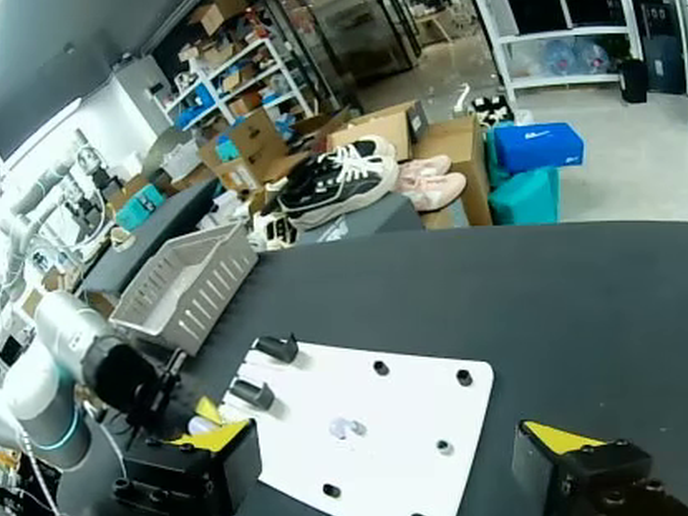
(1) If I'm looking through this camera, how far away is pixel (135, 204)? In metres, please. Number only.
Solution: 1.844
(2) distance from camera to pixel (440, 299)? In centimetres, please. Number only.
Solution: 35.0
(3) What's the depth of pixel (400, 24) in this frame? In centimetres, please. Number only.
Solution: 437.3
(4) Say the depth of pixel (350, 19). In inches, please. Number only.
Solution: 170.6
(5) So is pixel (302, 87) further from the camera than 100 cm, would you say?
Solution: yes
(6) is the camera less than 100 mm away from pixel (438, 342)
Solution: no
